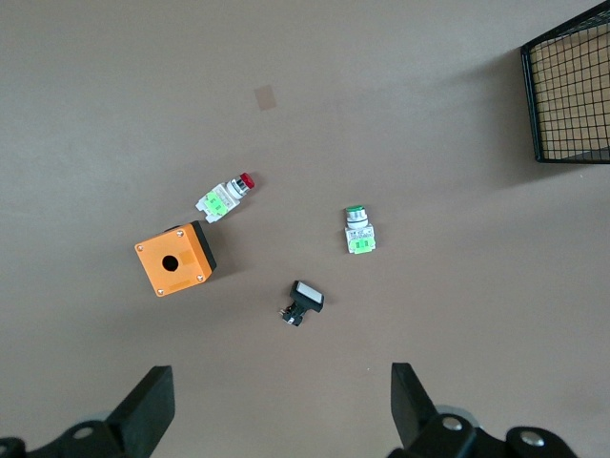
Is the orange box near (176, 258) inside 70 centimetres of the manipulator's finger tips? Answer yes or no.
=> yes
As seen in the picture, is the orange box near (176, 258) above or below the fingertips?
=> above
